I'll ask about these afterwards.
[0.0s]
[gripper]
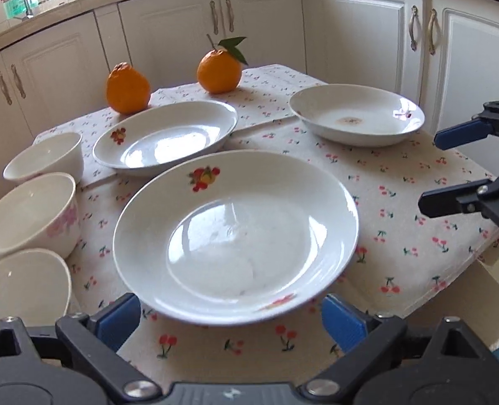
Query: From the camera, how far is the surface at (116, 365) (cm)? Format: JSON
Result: {"estimate_cm": 6.3}
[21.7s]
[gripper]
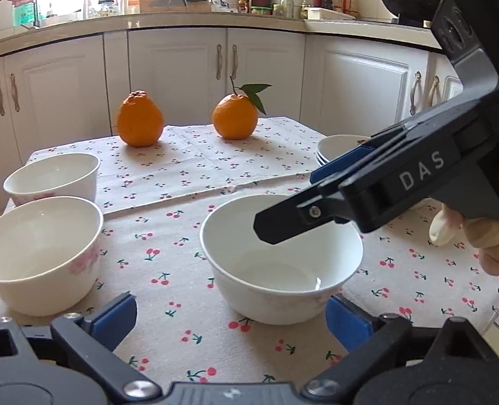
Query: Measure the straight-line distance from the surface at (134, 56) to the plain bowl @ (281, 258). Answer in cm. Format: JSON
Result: {"estimate_cm": 102.7}
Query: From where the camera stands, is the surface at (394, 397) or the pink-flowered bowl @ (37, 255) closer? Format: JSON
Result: {"estimate": "surface at (394, 397)"}
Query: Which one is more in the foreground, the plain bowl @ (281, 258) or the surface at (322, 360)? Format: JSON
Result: {"estimate": "surface at (322, 360)"}
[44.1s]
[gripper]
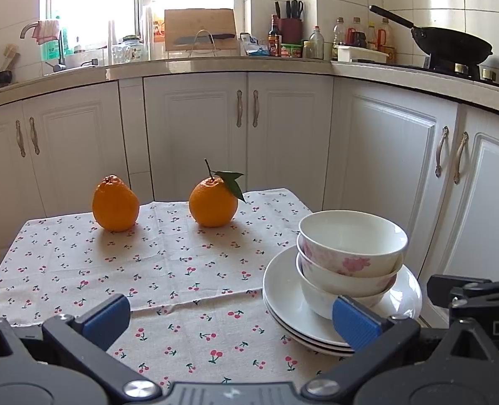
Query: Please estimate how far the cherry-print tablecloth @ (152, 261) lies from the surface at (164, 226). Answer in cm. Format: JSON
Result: {"estimate_cm": 10.1}
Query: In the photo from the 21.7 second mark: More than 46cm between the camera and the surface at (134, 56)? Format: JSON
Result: {"estimate": true}
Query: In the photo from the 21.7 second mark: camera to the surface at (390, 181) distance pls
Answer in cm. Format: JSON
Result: {"estimate_cm": 10.0}
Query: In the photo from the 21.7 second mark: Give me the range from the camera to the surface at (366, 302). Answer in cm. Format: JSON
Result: {"estimate_cm": 22.2}
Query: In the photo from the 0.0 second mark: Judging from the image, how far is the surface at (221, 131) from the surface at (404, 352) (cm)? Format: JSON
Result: {"estimate_cm": 34.6}
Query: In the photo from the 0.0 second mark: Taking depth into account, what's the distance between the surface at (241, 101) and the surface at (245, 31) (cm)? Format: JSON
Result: {"estimate_cm": 84.1}
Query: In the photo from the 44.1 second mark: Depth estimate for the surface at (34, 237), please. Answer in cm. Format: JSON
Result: {"estimate_cm": 46.7}
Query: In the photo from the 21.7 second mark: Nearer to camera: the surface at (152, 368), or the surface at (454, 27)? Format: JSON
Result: {"estimate": "surface at (454, 27)"}
